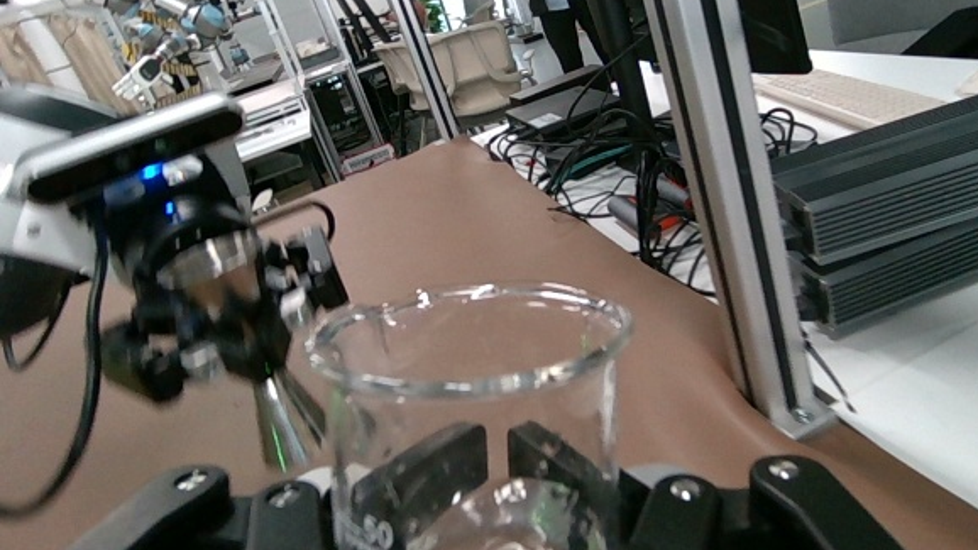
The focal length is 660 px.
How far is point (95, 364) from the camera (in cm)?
38.1
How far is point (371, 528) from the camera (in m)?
0.095
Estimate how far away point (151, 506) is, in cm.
9.5
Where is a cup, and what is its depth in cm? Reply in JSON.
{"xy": [471, 413], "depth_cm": 9.6}
